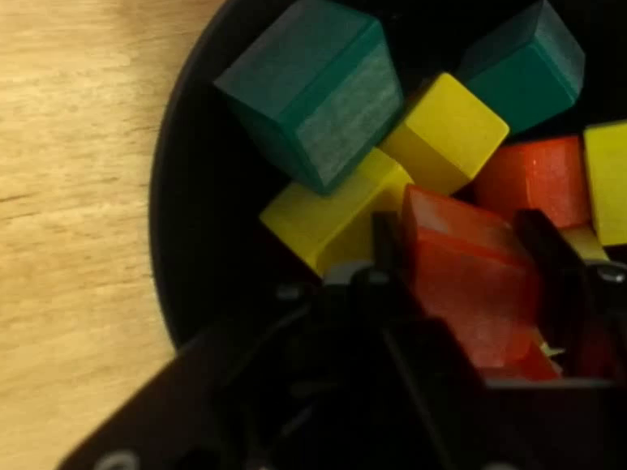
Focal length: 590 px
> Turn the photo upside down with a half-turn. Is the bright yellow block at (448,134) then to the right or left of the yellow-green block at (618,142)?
Right
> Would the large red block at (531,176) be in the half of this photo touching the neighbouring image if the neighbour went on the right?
Yes
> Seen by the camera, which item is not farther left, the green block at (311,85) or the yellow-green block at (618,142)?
The yellow-green block
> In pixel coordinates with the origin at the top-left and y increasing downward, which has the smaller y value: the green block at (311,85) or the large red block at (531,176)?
The green block
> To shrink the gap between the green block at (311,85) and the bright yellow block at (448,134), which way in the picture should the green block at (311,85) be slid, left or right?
Right
